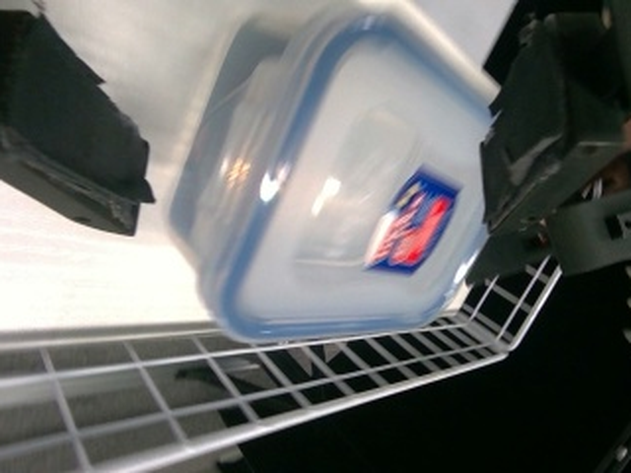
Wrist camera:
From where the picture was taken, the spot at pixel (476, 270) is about 21.4 cm away.
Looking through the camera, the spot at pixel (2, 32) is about 6.9 cm away.
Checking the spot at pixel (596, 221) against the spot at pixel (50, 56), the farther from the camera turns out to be the spot at pixel (596, 221).
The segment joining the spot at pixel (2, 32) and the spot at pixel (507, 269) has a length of 21.4 cm.
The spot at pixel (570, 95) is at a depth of 6.1 cm.
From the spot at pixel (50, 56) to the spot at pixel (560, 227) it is 15.0 cm.
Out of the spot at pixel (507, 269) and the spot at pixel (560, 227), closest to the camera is the spot at pixel (560, 227).
